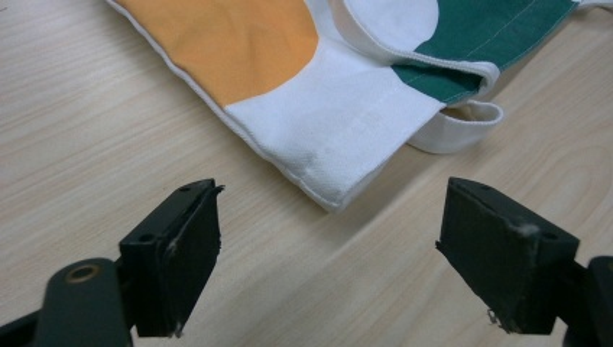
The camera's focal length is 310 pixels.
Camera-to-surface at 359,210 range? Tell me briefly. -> Measured from the camera, the surface at 359,210 is 14.1cm away.
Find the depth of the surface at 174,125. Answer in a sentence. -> The range from the camera to the surface at 174,125 is 16.4cm.
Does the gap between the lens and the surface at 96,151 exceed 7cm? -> Yep.
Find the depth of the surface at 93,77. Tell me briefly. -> The surface at 93,77 sits 18.4cm from the camera.
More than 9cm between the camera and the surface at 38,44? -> Yep.
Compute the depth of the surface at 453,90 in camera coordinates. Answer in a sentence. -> The z-distance from the camera to the surface at 453,90 is 15.3cm.
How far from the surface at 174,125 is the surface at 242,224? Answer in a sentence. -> The 3D distance between the surface at 242,224 and the surface at 174,125 comes to 7.0cm.
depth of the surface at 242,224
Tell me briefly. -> The surface at 242,224 sits 13.2cm from the camera.
